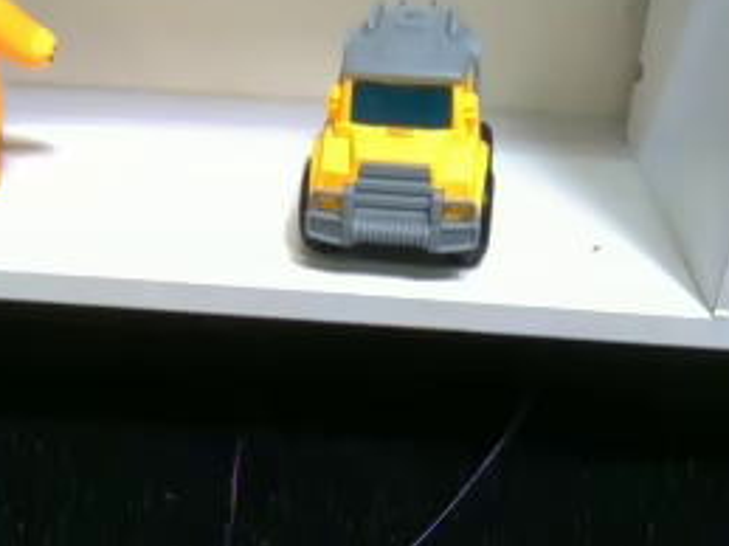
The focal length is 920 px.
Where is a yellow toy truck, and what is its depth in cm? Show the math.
Location: (398, 136)
Opposite edges: (325, 121), (490, 140)
Apparent size = √((490 − 325)² + (140 − 121)²) = 166 px
Physical size ≈ 5.4 cm
Distance from the camera = focal length × physical size / apparent size = 920 × 5.4 / 166 = 29.9 cm
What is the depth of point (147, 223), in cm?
33.3
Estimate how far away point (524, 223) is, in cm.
34.4
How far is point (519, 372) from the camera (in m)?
0.432
